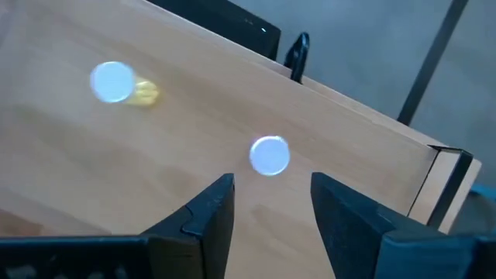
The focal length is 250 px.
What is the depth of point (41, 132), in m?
0.223
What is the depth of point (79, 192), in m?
0.226
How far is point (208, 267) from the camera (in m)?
0.063
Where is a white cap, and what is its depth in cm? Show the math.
Location: (269, 151)
Edges: (249, 155), (289, 155)
Size in pixels = 289 − 249 = 40 px
True size ≈ 2.7 cm
Depth = focal length × true size / size in pixels = 250 × 2.7 / 40 = 16.9 cm
